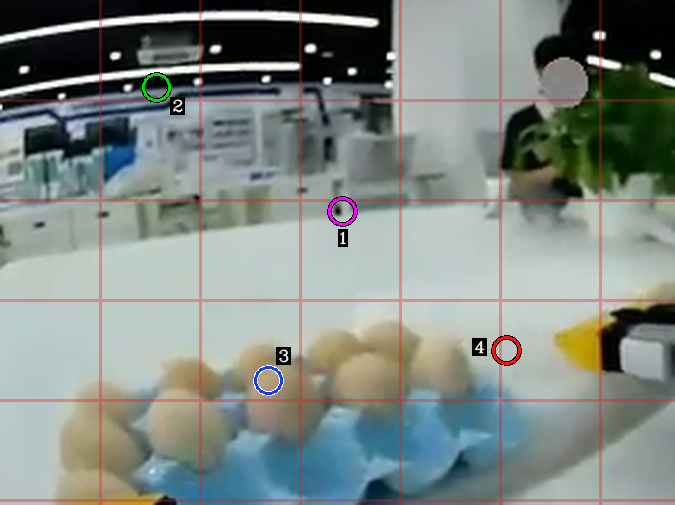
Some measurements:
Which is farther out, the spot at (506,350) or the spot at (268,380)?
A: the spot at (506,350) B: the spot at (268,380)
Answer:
A
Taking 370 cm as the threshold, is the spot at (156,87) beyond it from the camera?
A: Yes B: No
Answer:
A
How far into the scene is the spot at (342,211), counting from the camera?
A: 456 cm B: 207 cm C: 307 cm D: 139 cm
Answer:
C
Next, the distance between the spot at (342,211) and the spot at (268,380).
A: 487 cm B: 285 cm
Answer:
B
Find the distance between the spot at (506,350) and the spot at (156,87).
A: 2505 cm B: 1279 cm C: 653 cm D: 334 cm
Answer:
C
